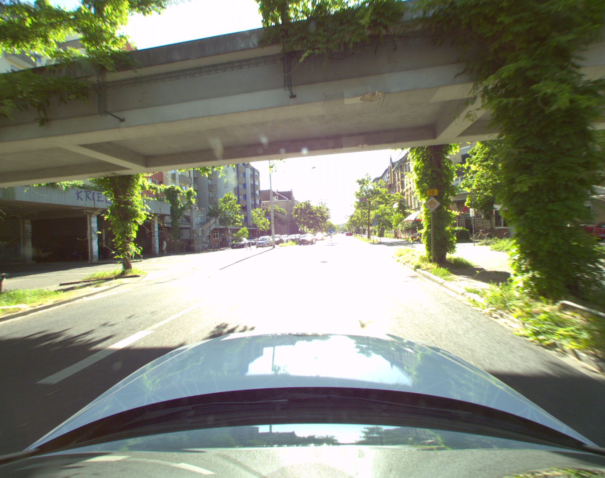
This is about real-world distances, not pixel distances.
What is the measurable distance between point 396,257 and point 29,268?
2926cm

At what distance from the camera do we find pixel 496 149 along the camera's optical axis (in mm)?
4985

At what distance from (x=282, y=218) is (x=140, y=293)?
223 ft

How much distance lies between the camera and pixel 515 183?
15.1 ft

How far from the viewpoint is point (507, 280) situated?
4967mm

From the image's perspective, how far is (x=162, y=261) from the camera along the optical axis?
20.6m

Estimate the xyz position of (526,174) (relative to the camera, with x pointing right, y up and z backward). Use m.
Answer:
(4.02, 1.14, -4.54)

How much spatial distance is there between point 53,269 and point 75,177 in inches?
524

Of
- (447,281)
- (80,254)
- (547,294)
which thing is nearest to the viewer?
(547,294)

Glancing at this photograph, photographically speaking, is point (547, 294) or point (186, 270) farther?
point (186, 270)

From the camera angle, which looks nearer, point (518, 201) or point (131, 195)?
point (518, 201)

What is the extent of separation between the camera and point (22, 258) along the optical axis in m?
24.5

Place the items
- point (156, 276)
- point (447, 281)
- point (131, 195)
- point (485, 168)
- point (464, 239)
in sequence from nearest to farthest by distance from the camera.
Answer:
point (485, 168) → point (447, 281) → point (156, 276) → point (131, 195) → point (464, 239)

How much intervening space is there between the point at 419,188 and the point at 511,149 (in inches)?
213

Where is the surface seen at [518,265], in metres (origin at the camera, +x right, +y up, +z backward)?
(4.12, -0.50, -4.86)

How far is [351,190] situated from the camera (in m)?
37.7

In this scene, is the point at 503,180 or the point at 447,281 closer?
the point at 503,180

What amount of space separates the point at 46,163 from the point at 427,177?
53.5 feet

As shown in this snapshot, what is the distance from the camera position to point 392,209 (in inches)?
2238

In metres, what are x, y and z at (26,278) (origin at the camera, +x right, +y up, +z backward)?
(-15.76, -2.21, -14.58)

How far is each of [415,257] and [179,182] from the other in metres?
47.2

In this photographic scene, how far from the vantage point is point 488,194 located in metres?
5.67

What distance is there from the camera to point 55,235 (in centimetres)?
3306
